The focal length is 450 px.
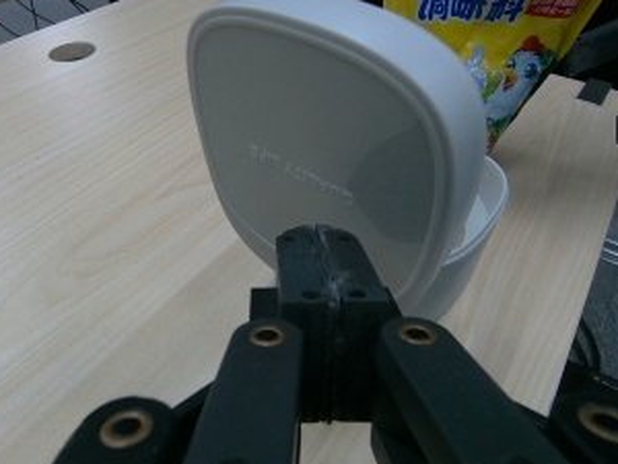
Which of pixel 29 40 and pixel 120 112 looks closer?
pixel 120 112

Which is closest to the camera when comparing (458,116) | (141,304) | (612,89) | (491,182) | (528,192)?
(458,116)

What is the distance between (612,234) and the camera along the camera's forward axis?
1189 mm

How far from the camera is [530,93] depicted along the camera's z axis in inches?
12.20

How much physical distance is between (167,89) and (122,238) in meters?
0.192

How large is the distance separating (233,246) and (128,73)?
26.2 centimetres

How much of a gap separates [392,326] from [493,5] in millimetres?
260

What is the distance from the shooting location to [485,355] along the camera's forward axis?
0.776 ft

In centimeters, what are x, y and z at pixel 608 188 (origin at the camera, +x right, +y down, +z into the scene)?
(21.7, -3.1, 33.8)

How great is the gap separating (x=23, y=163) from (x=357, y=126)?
326 mm

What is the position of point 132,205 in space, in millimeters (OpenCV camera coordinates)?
(-121, -18, 300)

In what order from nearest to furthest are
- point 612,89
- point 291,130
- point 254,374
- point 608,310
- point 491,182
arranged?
point 254,374 → point 291,130 → point 491,182 → point 612,89 → point 608,310

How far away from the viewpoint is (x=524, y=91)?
0.984 ft

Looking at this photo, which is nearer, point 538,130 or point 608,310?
point 538,130

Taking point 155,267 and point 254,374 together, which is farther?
point 155,267

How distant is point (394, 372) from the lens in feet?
0.221

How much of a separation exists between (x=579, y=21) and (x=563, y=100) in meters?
0.163

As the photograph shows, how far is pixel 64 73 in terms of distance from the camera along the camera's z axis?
427mm

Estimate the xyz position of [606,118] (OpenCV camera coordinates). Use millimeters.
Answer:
(258, -98, 404)

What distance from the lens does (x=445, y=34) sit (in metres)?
0.278

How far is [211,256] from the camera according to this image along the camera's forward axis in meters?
0.272

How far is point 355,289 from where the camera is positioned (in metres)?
0.083
